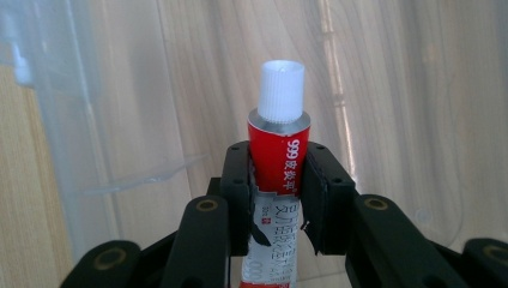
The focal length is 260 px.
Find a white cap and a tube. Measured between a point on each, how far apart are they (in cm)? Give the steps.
White cap: pixel (282, 91), depth ≈ 8.2 cm
Tube: pixel (276, 157), depth ≈ 8.7 cm
Offset across the image ≈ 2.1 cm
Depth offset = 8.7 - 8.2 = 0.5 cm
Straight-line distance = sqrt(offset across the image^2 + depth offset^2) = sqrt(2.1^2 + 0.5^2) = 2.2 cm
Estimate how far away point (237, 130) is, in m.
0.166
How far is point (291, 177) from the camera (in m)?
0.090
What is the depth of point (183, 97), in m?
0.163
